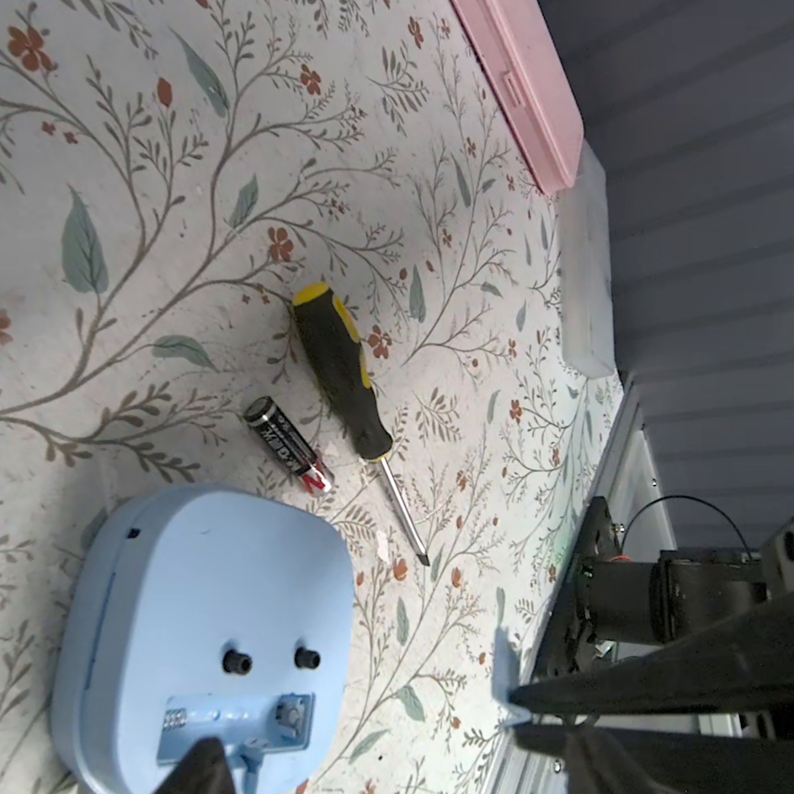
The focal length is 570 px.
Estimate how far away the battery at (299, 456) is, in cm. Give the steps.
Real span: about 4.9 cm
Opposite edges: (253, 403), (328, 490)
Span in the image = sqrt((328 - 253)^2 + (490 - 403)^2) = 115 px
Distance = focal length * real span / span in the image = 570 * 4.9 / 115 = 24.3 cm
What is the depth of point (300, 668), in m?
0.190
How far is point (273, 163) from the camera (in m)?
0.256
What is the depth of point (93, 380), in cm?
18.5
